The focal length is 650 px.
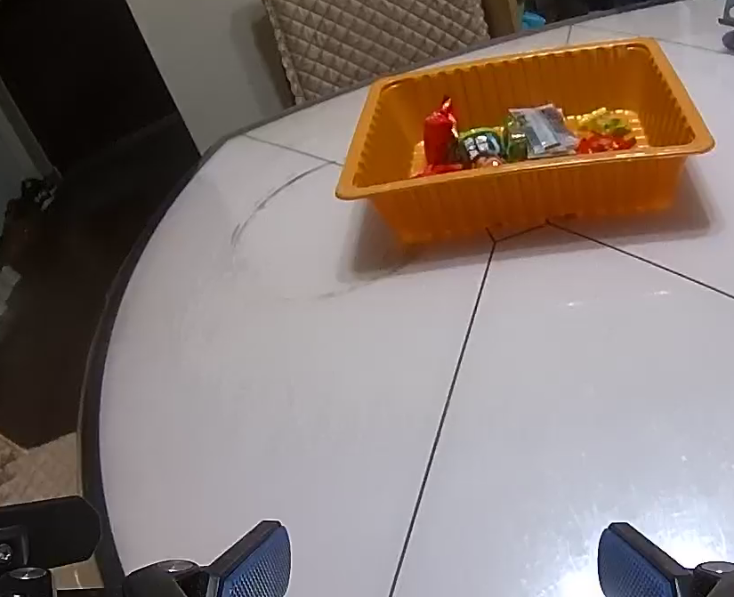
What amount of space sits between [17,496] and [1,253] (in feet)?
6.47

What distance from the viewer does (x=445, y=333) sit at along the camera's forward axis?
17.82 inches

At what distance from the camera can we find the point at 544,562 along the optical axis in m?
0.31

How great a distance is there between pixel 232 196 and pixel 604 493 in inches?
20.18

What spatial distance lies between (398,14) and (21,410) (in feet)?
5.08

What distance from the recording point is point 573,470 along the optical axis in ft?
1.13

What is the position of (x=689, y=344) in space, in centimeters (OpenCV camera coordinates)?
(19.9, 2.6, 37.9)

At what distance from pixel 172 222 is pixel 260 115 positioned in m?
1.05

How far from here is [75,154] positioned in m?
3.18

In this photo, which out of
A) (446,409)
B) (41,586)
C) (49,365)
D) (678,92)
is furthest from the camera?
(49,365)

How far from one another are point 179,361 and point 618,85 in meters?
0.47

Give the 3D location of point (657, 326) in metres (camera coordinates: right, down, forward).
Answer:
(0.185, 0.016, 0.397)

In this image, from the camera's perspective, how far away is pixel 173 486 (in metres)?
0.43

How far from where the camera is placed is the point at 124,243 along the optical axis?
2381mm

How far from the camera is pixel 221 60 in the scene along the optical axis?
1568 millimetres

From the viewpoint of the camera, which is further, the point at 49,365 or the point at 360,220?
the point at 49,365

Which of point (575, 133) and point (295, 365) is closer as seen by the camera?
point (295, 365)

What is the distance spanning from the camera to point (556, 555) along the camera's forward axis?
0.31m

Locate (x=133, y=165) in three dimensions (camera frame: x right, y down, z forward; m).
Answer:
(-1.070, -0.619, 2.882)

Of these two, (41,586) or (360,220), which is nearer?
(41,586)

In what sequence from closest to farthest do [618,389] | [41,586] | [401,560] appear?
[41,586] < [401,560] < [618,389]

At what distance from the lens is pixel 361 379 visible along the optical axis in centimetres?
44.7

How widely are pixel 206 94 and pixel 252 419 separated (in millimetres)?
1355
